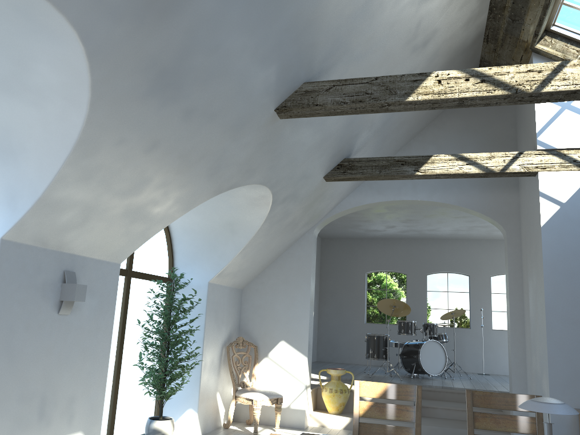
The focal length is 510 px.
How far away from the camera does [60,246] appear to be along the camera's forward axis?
373 cm

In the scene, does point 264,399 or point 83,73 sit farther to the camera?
point 264,399

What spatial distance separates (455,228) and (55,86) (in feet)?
29.6

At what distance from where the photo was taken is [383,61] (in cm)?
480

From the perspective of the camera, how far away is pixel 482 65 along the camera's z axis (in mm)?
6568

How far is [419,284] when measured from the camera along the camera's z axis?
38.4 feet

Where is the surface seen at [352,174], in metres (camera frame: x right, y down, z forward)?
(0.74, -0.51, 5.98)

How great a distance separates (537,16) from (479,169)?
1627mm

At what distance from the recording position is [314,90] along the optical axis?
4.15m

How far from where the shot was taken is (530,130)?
583cm

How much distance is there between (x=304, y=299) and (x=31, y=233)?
430 centimetres

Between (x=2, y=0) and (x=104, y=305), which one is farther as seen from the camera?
(x=104, y=305)

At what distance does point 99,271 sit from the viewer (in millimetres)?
4215

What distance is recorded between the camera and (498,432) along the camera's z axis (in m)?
6.39

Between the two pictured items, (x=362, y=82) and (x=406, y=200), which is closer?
(x=362, y=82)

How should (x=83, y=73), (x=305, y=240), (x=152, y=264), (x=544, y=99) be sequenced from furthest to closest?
(x=305, y=240)
(x=152, y=264)
(x=544, y=99)
(x=83, y=73)

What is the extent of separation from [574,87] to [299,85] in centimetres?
203

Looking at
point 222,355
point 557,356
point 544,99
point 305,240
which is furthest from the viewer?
point 305,240

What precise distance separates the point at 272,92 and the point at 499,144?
13.4ft

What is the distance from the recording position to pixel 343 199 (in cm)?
724

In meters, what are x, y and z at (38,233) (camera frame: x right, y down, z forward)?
(-1.72, 0.11, 3.46)

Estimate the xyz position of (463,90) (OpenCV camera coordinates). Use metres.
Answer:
(1.31, -0.96, 3.81)

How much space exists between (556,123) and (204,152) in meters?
3.87
